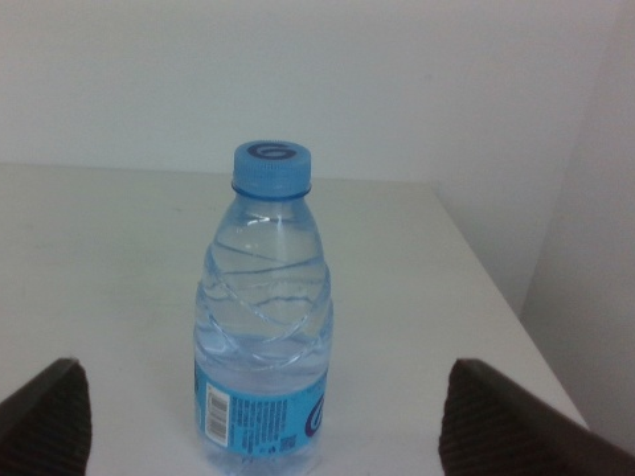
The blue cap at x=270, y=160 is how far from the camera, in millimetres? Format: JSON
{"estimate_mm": 229}
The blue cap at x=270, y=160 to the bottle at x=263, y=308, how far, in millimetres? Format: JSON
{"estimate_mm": 60}
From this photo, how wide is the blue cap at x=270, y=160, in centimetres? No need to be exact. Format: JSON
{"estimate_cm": 3}
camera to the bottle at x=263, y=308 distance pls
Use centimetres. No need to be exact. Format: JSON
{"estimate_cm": 24}
